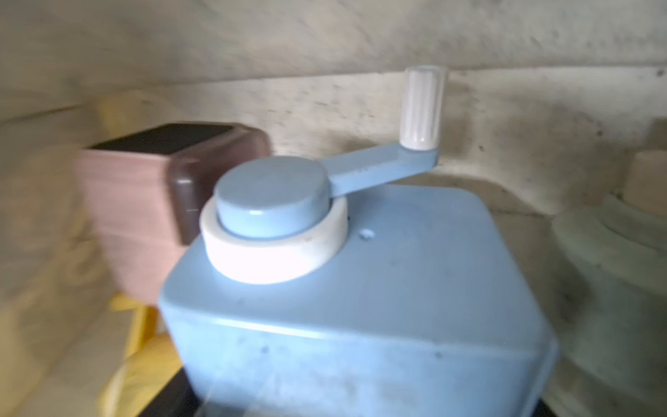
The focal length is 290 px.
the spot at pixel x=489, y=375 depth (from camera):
50 millimetres
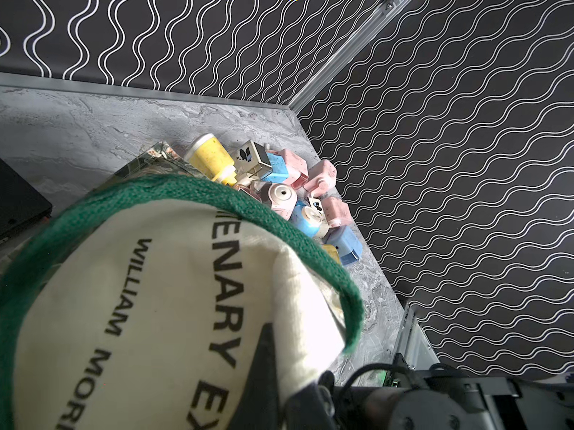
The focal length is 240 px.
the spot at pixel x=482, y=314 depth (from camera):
694 millimetres
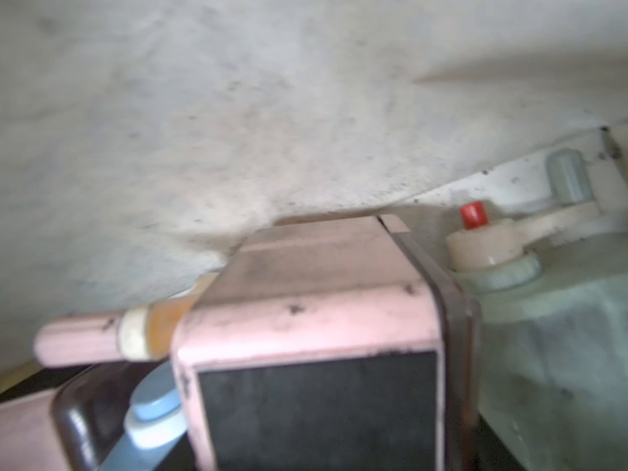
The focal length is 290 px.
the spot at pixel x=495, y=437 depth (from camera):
66 millimetres
